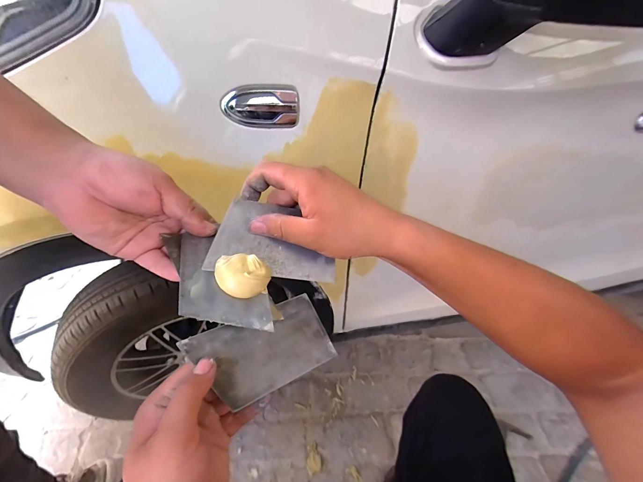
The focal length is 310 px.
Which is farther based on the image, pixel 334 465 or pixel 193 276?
pixel 334 465

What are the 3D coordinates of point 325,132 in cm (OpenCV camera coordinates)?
(0.6, -17.6, 49.6)

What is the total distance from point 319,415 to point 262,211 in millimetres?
886

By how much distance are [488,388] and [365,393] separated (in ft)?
1.40

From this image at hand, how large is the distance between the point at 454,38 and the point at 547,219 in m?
0.86

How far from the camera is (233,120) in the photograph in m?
0.46

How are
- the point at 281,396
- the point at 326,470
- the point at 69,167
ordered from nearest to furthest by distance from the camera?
1. the point at 69,167
2. the point at 326,470
3. the point at 281,396

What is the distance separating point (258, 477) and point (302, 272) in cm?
82.6

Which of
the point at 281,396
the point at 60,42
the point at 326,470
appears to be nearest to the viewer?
the point at 60,42

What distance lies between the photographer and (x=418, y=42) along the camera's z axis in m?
0.47

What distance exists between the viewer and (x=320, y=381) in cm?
106.1

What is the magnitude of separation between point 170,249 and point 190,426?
5.82 inches

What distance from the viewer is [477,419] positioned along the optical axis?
0.56 m

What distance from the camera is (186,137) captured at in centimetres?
45.8

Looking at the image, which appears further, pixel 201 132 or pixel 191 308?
pixel 201 132

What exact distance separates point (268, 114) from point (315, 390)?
90.2 cm

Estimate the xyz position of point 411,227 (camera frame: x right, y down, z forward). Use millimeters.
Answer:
(83, -13, 282)

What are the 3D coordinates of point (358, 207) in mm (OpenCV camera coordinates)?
(33, -30, 273)

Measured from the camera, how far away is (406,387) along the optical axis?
105.9 centimetres

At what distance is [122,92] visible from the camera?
1.410ft

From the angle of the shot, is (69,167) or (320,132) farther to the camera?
(320,132)

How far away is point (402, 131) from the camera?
20.69 inches

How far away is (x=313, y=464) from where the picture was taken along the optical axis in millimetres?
861
